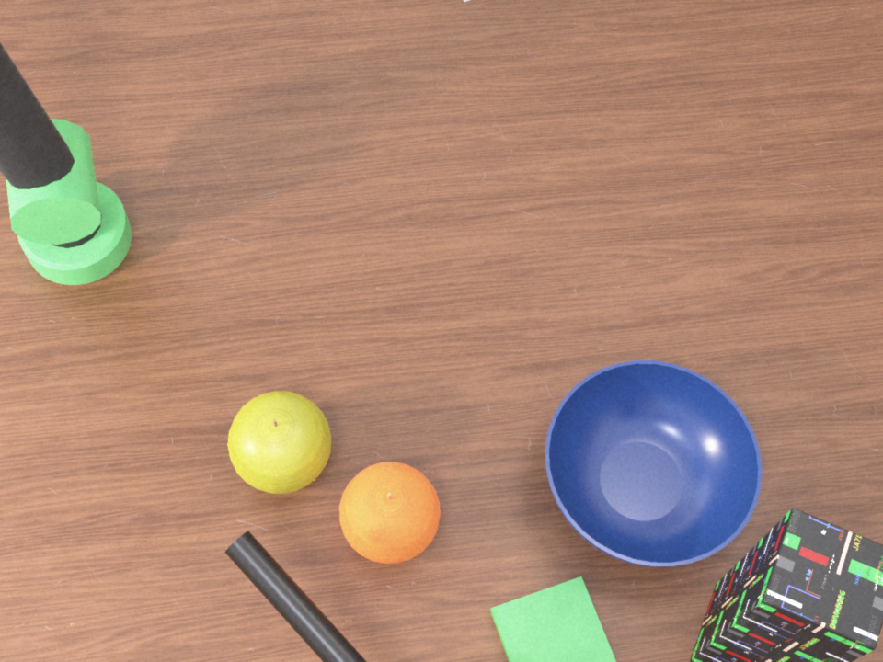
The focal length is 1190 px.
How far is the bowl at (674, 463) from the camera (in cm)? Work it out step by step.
Actual size ≈ 16.9 cm
Edge pixels: (545, 463), (761, 463)
Size in pixels = 761 - 545 = 216 px
Depth = focal length * actual size / size in pixels = 1190 * 16.9 / 216 = 93.1 cm
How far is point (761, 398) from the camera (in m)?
1.02
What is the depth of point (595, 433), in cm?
99.0
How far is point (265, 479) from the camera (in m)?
0.92
